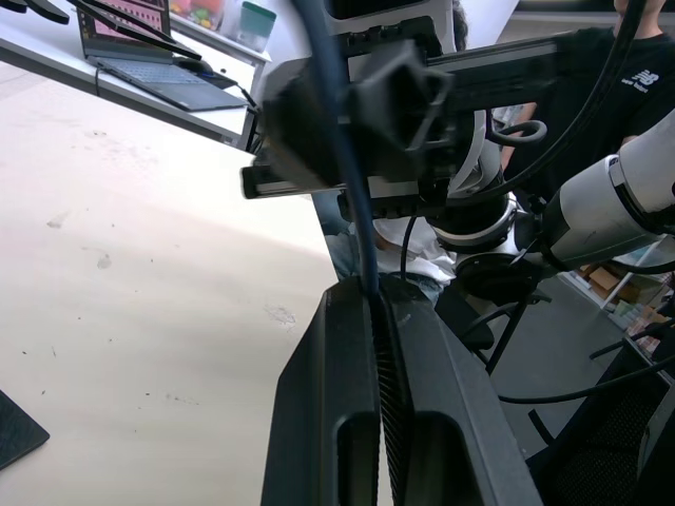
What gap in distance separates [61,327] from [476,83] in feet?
0.81

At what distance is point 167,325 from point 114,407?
0.235 ft

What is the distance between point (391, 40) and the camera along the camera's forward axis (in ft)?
0.42

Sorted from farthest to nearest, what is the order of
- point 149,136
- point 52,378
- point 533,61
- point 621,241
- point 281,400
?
point 149,136, point 621,241, point 52,378, point 533,61, point 281,400

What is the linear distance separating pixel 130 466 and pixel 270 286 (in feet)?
0.64

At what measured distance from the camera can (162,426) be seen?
21.0cm

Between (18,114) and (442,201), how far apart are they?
49.7cm

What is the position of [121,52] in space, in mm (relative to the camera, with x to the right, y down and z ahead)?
(-458, -441, 891)

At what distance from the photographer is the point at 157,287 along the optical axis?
0.30 meters

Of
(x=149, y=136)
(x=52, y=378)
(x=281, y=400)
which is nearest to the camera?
(x=281, y=400)

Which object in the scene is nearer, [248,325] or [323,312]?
[323,312]

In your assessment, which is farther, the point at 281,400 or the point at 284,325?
the point at 284,325

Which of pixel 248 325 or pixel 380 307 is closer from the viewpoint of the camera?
pixel 380 307

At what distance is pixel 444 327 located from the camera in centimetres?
7.2

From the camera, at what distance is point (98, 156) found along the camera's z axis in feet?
1.44

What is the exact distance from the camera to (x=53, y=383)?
0.20 meters

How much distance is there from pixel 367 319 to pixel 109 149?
48.8cm

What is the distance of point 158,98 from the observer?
0.81m

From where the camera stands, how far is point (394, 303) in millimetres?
76

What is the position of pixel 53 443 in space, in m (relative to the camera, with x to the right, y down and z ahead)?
(-0.123, 0.084, 0.181)

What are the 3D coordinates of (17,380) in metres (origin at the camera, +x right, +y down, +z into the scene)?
(-0.152, 0.061, 0.199)

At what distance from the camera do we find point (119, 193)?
0.39 m

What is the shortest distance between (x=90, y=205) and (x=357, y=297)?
35.3 cm
